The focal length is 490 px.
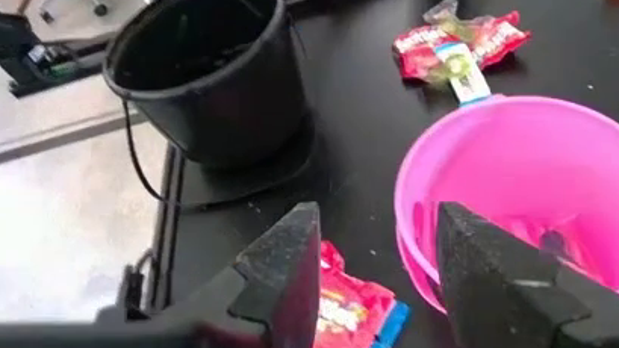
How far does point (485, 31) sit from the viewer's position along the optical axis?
1.604ft

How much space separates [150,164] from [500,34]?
5.039ft

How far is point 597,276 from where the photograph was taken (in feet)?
1.07

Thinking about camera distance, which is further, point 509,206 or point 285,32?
point 285,32

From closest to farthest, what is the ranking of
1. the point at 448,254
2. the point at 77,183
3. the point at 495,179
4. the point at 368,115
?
the point at 448,254 → the point at 495,179 → the point at 368,115 → the point at 77,183

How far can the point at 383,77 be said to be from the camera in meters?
0.53

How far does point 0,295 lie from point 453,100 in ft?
5.55

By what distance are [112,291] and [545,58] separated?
140.7 cm

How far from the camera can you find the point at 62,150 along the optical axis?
201.4 centimetres

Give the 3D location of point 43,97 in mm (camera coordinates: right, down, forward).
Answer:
(-1236, -358, 2312)

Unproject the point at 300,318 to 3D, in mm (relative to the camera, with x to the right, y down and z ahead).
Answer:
(-1, 23, 80)

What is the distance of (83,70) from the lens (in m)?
0.70

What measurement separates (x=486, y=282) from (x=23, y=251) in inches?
76.91

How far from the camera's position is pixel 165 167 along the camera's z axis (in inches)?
21.24

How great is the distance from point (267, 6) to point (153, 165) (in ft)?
4.63

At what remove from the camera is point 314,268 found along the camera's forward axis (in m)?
0.10

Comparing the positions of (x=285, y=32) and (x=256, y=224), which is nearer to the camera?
(x=285, y=32)

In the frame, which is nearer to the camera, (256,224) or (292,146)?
(256,224)

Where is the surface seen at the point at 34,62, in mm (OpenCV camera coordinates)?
(-382, -155, 688)

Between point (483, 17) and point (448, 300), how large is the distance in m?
0.51

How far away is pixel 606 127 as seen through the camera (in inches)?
11.07

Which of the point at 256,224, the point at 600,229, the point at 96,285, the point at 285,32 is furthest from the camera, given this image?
the point at 96,285

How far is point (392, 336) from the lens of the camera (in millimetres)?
355
